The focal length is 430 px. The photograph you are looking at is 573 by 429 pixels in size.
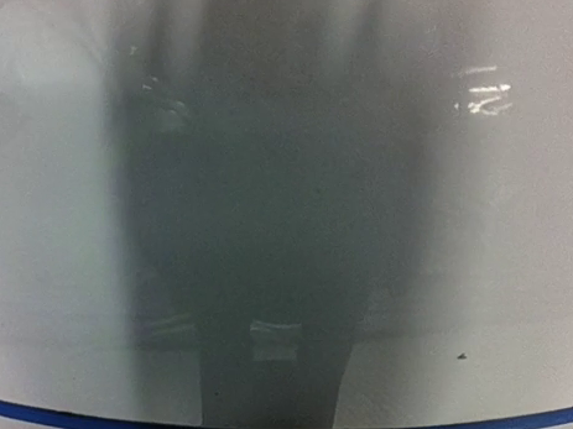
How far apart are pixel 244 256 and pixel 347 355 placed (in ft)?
0.12

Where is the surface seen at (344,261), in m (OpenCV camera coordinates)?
(0.014, 0.011, 0.103)

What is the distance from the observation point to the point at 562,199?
10.4cm

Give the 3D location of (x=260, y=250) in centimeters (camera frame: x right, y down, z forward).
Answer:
(-0.6, 0.9, 10.1)

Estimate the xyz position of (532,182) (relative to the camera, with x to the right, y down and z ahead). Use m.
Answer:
(0.067, -0.010, 0.103)

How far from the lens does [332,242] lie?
0.10 m

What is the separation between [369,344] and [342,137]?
0.170 feet

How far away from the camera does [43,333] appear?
0.10m

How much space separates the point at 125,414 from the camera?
0.329 ft

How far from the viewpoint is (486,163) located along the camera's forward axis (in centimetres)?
10.3

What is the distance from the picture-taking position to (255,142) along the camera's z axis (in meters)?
0.10

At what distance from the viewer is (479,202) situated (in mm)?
104

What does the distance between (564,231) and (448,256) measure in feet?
0.13

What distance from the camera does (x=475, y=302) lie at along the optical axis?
106 millimetres

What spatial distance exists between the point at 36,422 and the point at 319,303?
0.09 m

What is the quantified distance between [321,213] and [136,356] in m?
0.06

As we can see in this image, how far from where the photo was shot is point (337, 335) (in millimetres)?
103

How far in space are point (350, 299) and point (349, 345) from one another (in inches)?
0.47
